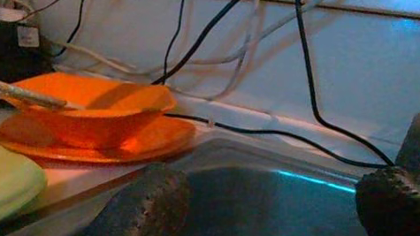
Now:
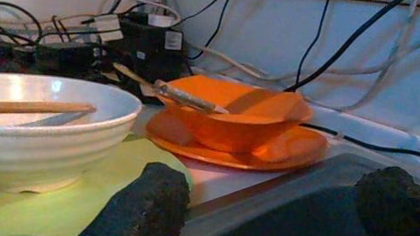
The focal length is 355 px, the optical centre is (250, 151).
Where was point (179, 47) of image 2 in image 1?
[36, 44]
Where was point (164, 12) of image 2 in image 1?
[15, 6]
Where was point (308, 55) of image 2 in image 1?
[172, 47]
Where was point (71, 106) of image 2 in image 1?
out of view
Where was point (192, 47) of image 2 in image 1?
[53, 43]
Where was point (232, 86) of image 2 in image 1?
[95, 82]
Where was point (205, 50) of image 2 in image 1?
[68, 47]
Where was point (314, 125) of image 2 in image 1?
[184, 114]
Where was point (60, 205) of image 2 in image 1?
out of view
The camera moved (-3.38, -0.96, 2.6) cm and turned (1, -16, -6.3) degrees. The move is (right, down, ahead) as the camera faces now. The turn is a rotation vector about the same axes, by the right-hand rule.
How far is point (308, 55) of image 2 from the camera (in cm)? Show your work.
Match in image 1: (172, 47)
Lens distortion: small
With the camera's turn undone = (172, 47) rotated by (-1, 16, 6.3) degrees = (284, 53)
Disparity in x = 284 - 308 = -24 px
Pixels from centre = 284 - 250 = 34 px
Depth = (focal length * move right - pixels from centre * move ahead) / disparity = (355 * (-3.38) - 34 * 2.6) / (-24) = (-1199.9 - 88.4) / (-24) = -1288.3 / (-24) = 53.7 cm
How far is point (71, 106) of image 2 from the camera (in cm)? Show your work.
Match in image 1: out of view, so can't triangulate
Depth by eye: about 30.2 cm
